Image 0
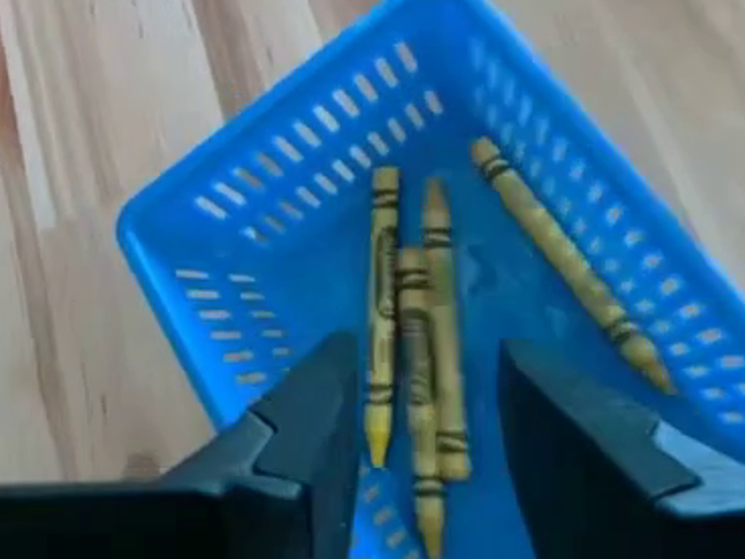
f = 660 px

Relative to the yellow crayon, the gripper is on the left.
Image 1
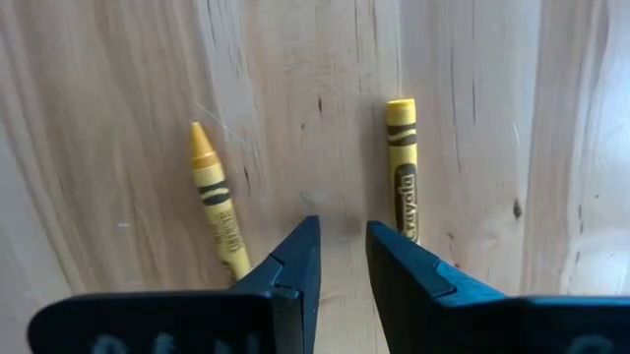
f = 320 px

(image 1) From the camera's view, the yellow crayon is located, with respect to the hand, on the left.
